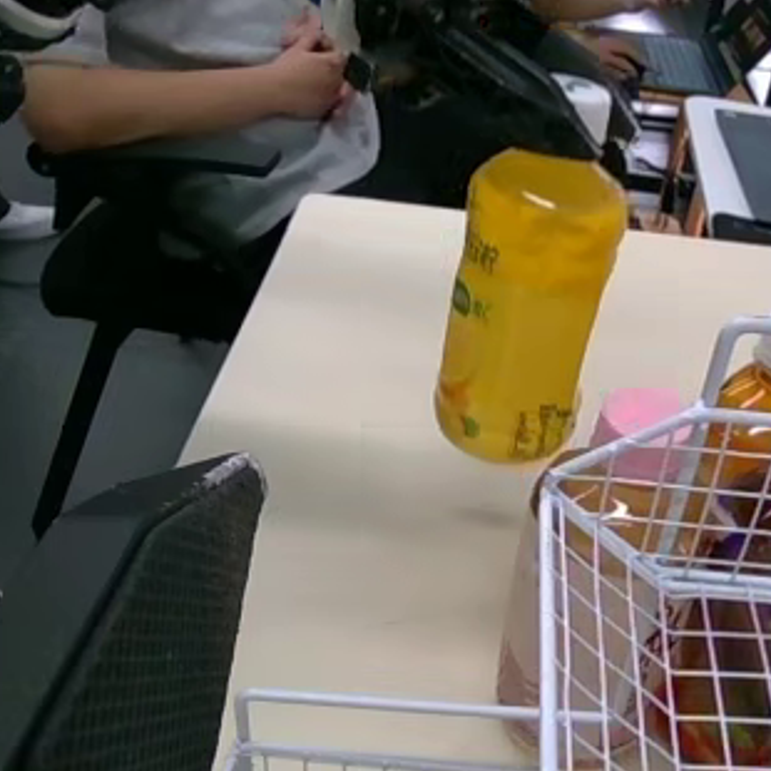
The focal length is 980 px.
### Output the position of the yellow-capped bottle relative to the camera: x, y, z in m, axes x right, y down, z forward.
(0.007, -0.061, 0.366)

